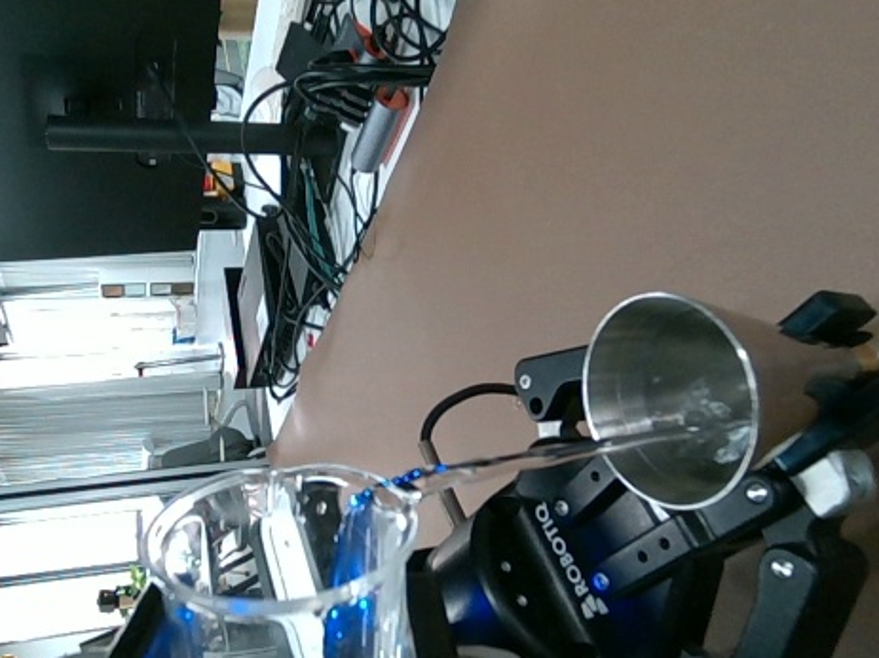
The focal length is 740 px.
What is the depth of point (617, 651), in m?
0.22
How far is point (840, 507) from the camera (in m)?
0.16
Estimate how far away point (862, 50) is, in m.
0.26
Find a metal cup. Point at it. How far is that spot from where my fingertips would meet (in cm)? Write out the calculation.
Where the fingertips would meet: at (296, 605), depth ≈ 16.4 cm
Metal cup: at (674, 363), depth ≈ 17.0 cm
Ahead = object depth − fingertip depth = 17.0 − 16.4 = 0.6 cm
Right of the fingertips ≈ 8.7 cm
Down from the fingertips ≈ -5.4 cm
Distance = √(ahead² + right² + down²) = √(0.6² + 8.7² + (-5.4)²) = 10.3 cm
